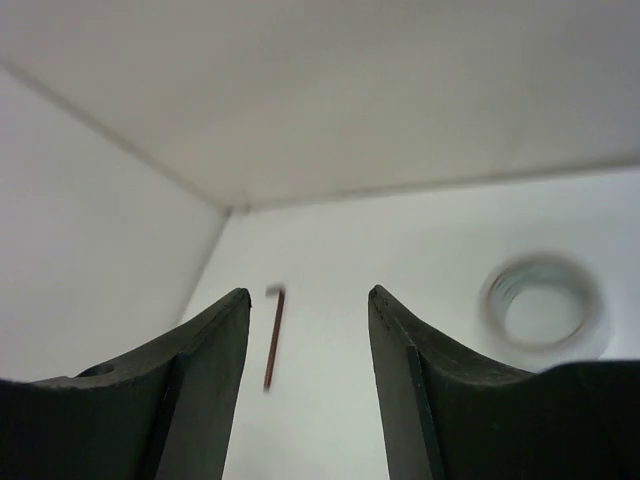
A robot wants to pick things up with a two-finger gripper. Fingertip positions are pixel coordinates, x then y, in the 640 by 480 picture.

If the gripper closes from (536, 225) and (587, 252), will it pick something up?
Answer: No

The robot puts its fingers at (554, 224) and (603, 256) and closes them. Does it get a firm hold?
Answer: No

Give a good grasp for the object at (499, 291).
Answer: [[487, 314], [555, 251]]

